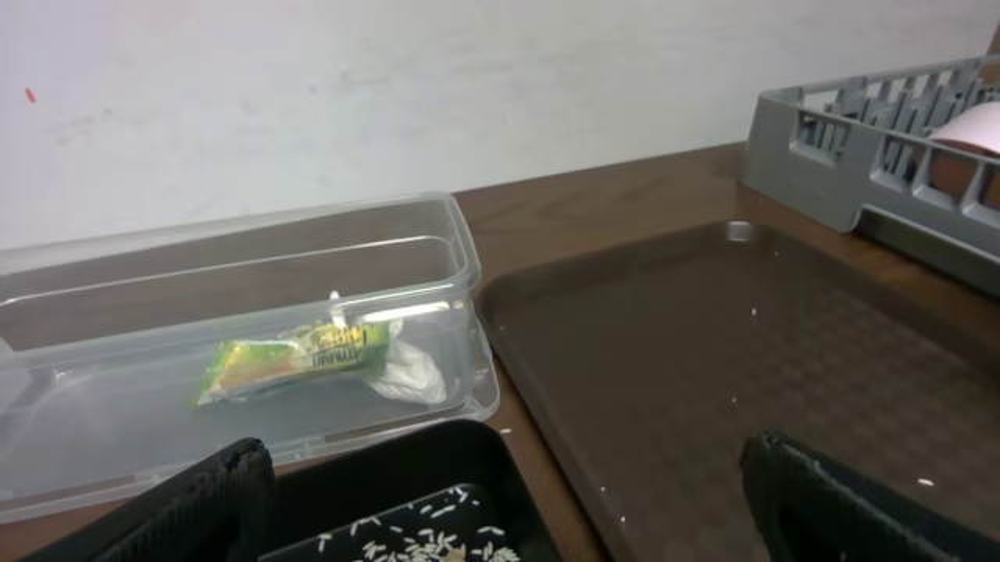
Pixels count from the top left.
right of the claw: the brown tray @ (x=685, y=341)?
yes
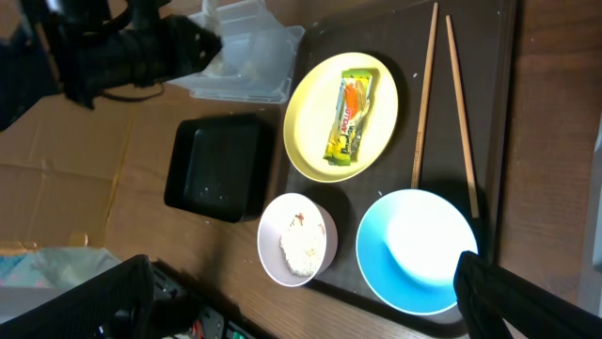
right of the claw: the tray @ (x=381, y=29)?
yes
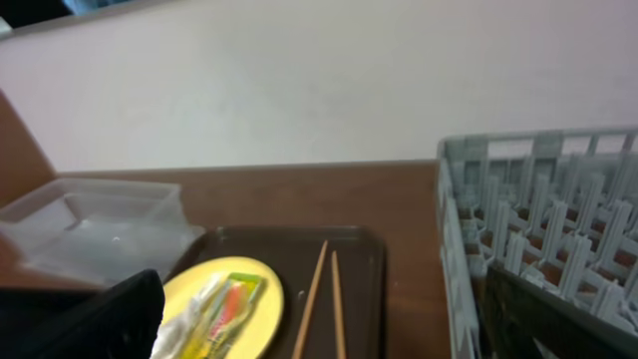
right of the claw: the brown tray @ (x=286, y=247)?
no
